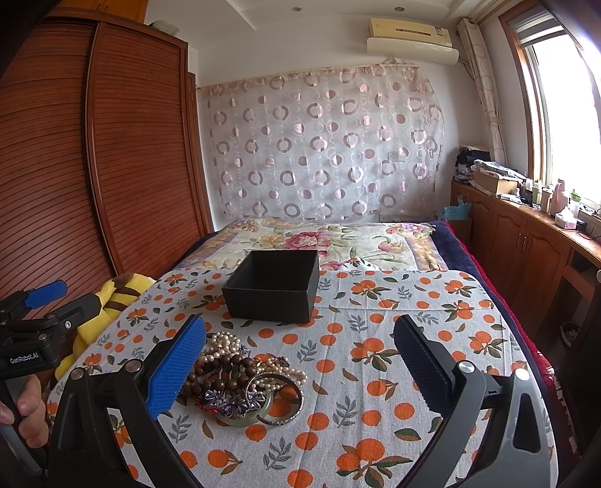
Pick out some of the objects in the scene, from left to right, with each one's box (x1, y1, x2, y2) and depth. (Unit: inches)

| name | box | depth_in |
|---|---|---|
| yellow plush toy | [55, 273, 155, 380] | 20.8 |
| floral bedspread | [76, 267, 530, 488] | 6.9 |
| floral bedspread | [178, 219, 447, 270] | 44.3 |
| white pearl necklace | [199, 332, 242, 363] | 10.2 |
| black open box | [222, 250, 319, 323] | 16.6 |

